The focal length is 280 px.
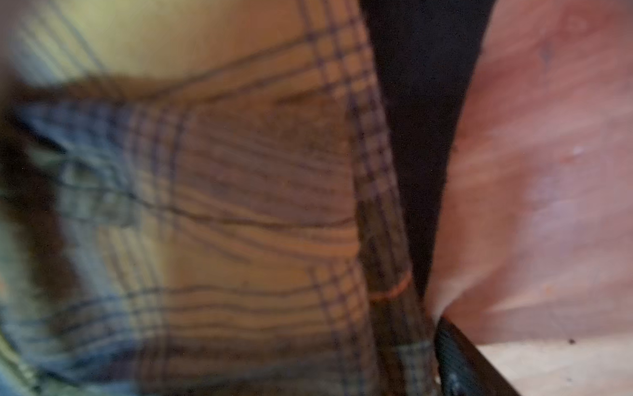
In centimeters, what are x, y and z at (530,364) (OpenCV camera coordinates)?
(7.0, 5.0, 9.0)

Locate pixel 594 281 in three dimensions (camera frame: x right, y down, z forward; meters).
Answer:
(0.076, 0.021, 0.072)

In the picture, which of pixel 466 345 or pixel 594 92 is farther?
pixel 466 345

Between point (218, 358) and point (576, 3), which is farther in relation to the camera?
point (218, 358)

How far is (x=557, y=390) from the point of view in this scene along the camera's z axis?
3.59 inches

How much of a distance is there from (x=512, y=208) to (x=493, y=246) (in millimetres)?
12

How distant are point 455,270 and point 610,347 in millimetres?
50

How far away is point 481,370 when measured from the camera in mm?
70

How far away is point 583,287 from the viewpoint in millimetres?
74

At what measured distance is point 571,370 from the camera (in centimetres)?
8.6

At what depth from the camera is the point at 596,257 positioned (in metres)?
0.069

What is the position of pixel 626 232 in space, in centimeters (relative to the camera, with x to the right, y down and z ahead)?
(7.7, 0.8, 6.5)

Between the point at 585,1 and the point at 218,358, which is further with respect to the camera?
the point at 218,358

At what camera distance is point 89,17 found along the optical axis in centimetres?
5.6

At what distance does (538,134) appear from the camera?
0.202 feet

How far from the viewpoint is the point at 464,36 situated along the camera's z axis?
0.057 m

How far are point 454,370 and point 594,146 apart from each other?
0.063 m

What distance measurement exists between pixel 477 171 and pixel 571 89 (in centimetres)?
2.5

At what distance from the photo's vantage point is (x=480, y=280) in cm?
8.2

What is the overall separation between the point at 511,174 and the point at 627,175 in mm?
24

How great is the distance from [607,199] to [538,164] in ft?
0.060
